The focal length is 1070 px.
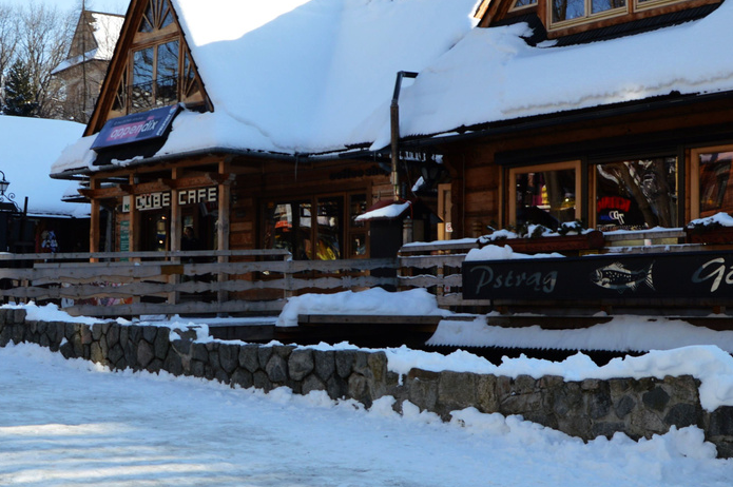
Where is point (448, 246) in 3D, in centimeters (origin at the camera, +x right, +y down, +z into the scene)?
(115, 3, 1519)

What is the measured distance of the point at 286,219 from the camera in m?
23.5

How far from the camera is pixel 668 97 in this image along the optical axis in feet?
43.4

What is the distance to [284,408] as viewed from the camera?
11175 mm

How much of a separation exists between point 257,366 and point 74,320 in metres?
4.66

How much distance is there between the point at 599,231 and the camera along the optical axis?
515 inches

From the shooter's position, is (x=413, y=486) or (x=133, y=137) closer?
(x=413, y=486)

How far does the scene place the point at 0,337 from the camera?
1741cm

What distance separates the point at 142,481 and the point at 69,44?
2527 inches

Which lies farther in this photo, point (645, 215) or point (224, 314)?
point (224, 314)

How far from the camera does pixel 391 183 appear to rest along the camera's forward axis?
20110mm

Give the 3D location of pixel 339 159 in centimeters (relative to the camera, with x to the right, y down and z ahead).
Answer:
(-56, -168, 2134)

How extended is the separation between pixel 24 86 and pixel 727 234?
47.2 m

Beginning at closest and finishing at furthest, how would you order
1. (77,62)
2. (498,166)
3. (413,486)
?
(413,486), (498,166), (77,62)

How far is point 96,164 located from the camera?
82.2 feet

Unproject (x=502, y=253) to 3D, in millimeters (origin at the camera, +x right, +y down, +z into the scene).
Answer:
(1762, 127, 14064)

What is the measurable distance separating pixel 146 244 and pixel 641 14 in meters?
14.8

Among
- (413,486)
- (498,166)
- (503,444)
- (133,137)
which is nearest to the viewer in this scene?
(413,486)

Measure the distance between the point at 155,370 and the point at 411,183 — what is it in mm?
5906

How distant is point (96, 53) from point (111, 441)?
53.9 meters

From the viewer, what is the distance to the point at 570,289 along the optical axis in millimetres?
13284

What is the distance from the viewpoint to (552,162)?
15871mm

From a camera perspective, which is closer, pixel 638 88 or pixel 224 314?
pixel 638 88
